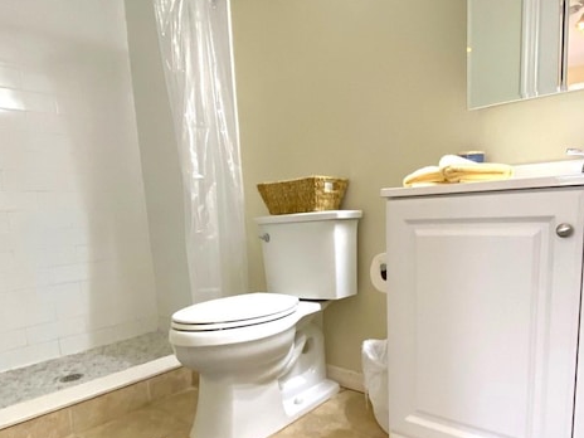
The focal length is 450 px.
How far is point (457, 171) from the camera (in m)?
1.061
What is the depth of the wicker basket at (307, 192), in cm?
164.2
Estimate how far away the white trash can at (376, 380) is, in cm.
142.8
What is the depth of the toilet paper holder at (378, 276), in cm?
137.2
